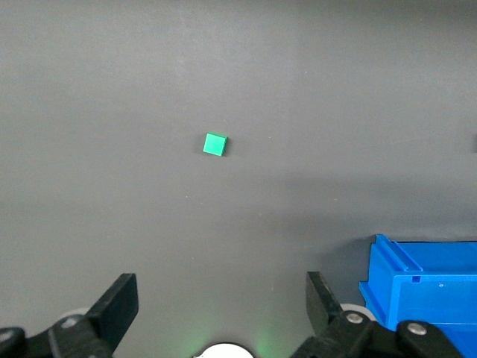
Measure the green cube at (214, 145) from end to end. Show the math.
Actual size ≈ 4.1 cm
Edges: (212, 154), (218, 133)
Size in the image = √((218 − 212)² + (154 − 133)²) = 22 px
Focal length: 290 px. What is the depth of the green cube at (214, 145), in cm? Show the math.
Distance = focal length × actual size / size in the image = 290 × 4.1 / 22 = 54.0 cm
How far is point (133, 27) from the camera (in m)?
0.527
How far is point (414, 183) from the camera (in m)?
0.571
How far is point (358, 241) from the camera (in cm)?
60.8
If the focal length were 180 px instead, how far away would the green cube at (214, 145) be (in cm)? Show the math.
Distance = focal length × actual size / size in the image = 180 × 4.1 / 22 = 33.5 cm
